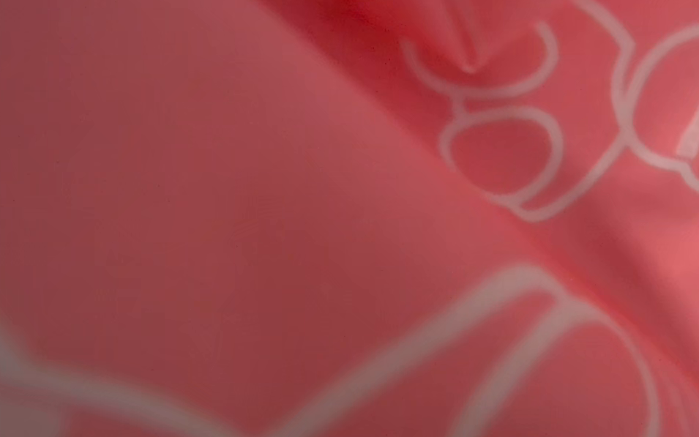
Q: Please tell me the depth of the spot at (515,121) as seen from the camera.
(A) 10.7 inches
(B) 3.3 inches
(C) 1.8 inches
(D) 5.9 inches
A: B
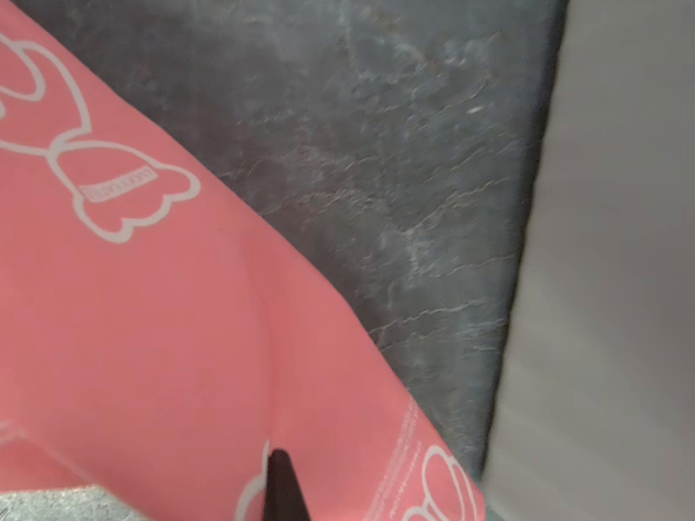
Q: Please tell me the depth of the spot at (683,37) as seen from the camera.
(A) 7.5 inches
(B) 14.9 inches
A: A
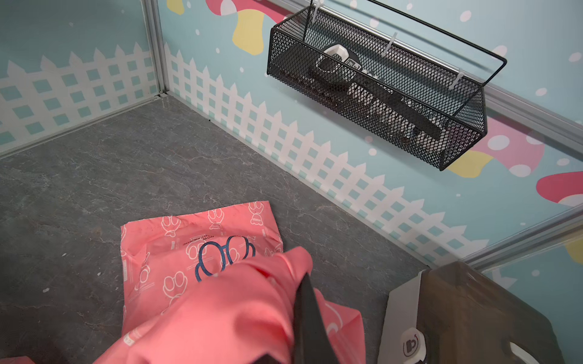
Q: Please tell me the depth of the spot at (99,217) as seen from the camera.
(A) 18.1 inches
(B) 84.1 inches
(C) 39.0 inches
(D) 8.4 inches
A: A
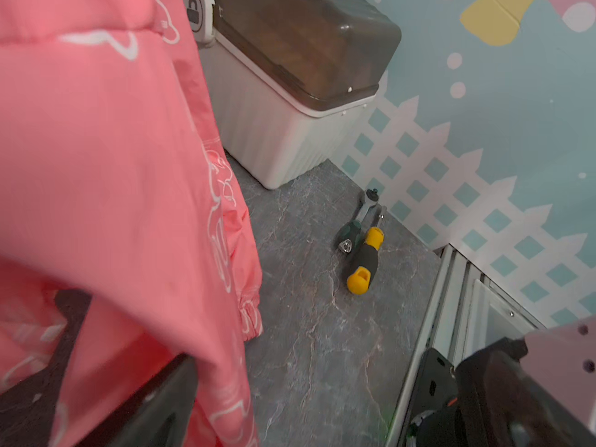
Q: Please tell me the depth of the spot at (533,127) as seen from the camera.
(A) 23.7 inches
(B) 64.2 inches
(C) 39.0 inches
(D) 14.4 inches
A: D
